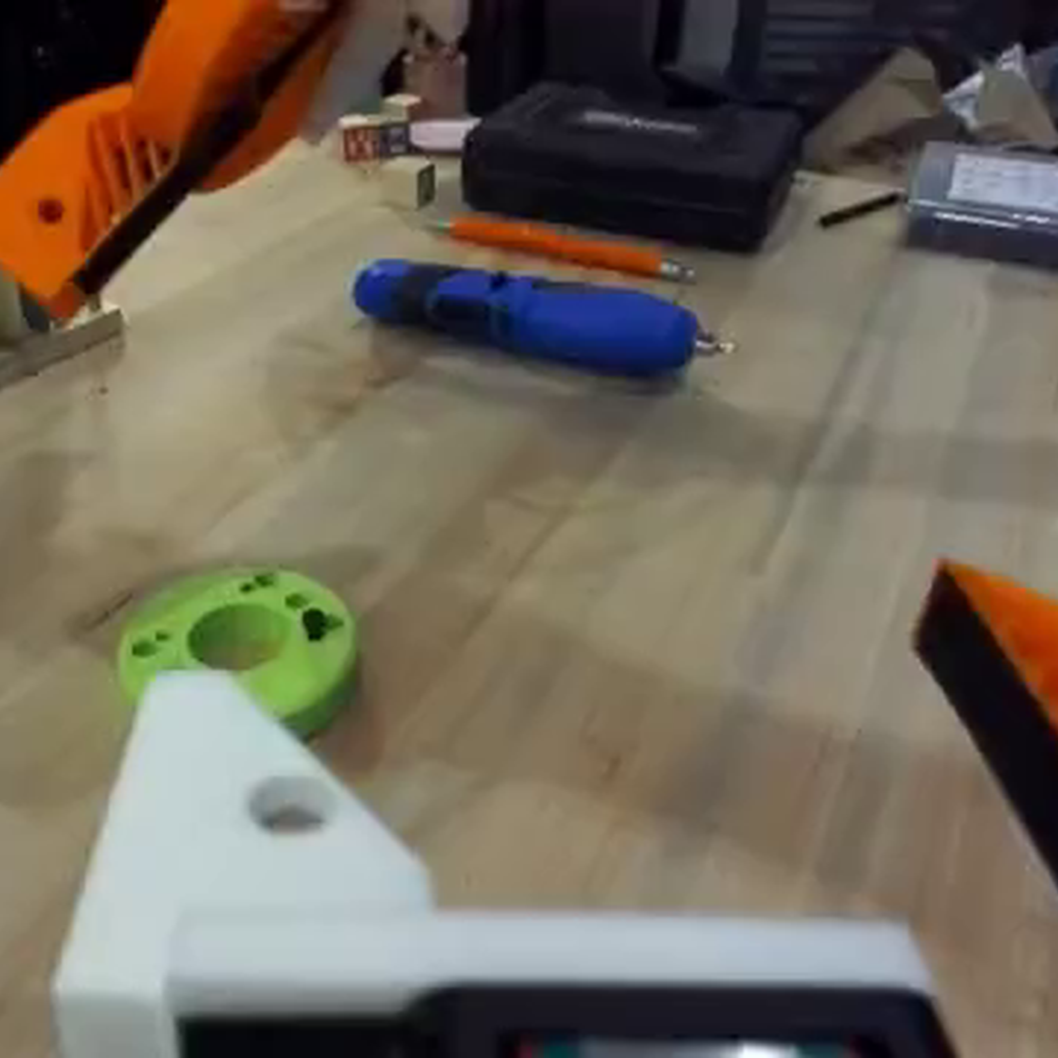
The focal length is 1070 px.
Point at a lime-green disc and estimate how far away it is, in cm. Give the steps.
Pixel: (251, 621)
Edge pixels: (129, 624), (357, 664)
Size in the image = sqrt((357 - 129)**2 + (664 - 624)**2) = 231 px
Physical size ~ 8.9 cm
Distance = focal length * physical size / size in the image = 1070 * 8.9 / 231 = 41.2 cm
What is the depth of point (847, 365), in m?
0.625
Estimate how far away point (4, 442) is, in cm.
54.7
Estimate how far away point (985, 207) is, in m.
0.756
